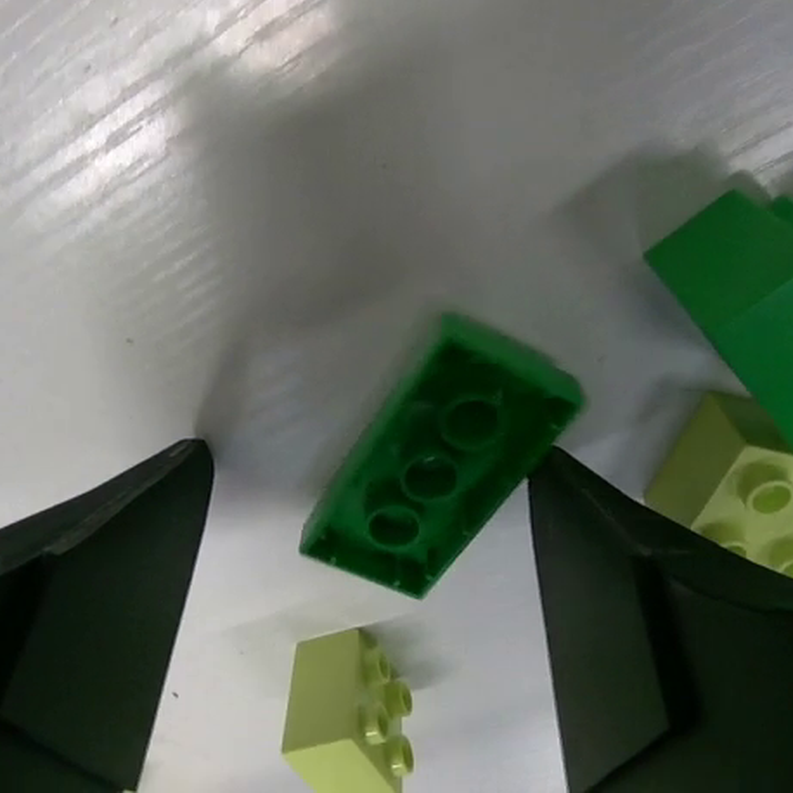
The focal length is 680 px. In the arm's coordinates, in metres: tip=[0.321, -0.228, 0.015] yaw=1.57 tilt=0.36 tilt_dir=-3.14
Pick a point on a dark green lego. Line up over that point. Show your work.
Dark green lego: at (473, 419)
Where the gripper would land: (358, 459)
Gap right in the picture ≈ 0.024 m
Gap up in the picture ≈ 0.016 m
Picture right, in the arm's axes = (cos(yaw), sin(yaw)) = (cos(1.57), sin(1.57)) = (0.001, 1.000)
Picture up, in the arm's axes = (-sin(yaw), cos(yaw)) = (-1.000, 0.001)
Move = gap right × picture right + gap up × picture up = 0.024 × (0.001, 1.000) + 0.016 × (-1.000, 0.001) = (-0.016, 0.024) m
New position = tip + move = (0.321, -0.228) + (-0.016, 0.024) = (0.305, -0.204) m
Length of the move = √((-0.016)² + 0.024²) = 0.029 m
Lined up before moving (within 0.02 m)? 0.029 ≥ 0.02, so no
